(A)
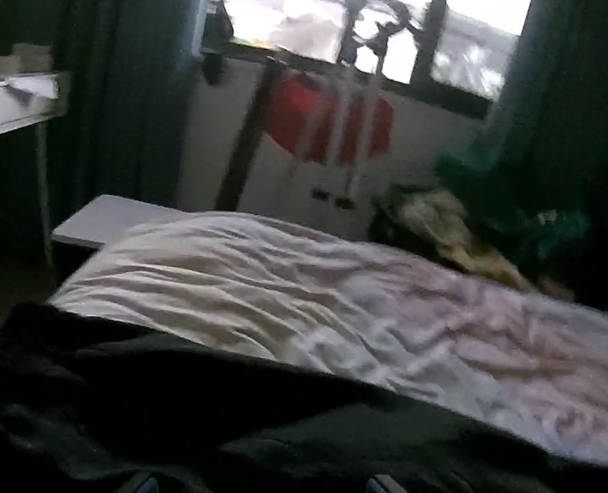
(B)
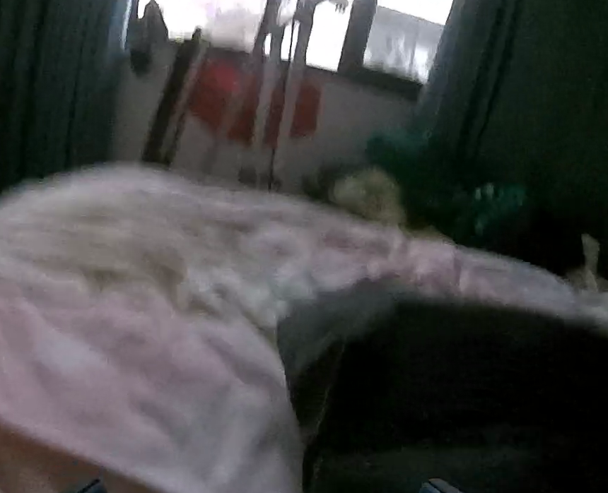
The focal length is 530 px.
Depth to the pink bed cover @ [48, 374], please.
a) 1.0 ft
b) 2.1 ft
a)
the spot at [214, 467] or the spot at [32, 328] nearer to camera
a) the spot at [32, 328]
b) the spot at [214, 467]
b)
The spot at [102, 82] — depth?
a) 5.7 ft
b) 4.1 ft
a)
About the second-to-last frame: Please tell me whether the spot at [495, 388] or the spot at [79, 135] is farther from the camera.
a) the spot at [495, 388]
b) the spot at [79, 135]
b)
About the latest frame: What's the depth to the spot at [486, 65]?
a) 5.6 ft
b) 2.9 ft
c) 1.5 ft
a)
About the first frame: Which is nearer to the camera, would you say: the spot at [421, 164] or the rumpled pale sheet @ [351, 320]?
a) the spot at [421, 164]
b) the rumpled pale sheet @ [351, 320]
b)
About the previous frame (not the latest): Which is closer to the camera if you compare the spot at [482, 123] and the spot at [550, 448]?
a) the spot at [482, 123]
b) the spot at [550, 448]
b)
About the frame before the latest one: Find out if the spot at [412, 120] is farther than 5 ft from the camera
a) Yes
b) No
a)
